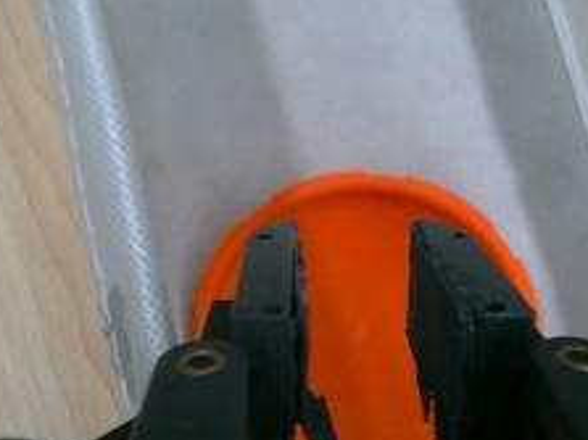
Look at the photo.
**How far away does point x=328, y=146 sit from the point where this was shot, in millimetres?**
The camera is 301 millimetres from point x=328, y=146.

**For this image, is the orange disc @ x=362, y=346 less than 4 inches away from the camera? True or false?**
False

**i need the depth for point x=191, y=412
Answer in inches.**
Estimated at 2.4 inches.

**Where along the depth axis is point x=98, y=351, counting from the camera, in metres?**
The camera is 0.260 metres from point x=98, y=351.

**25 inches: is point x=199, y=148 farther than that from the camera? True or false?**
False

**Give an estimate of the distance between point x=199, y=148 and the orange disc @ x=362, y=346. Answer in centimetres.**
My estimate is 12.5 centimetres.

